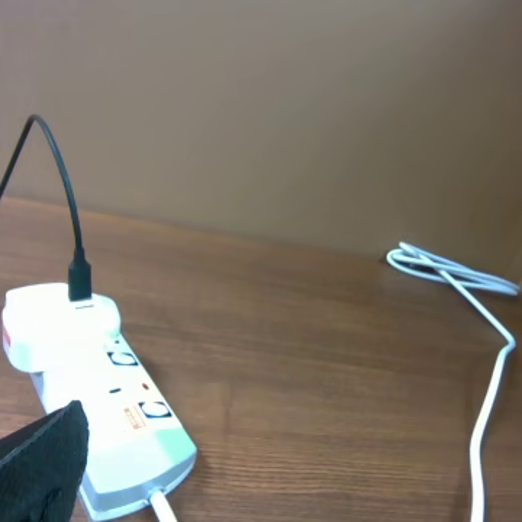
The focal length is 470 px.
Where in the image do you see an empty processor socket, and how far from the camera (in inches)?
Can't see any empty processor socket

Tell me which way, left or right, the TCP should go for the socket seen at (93, 399).
Left

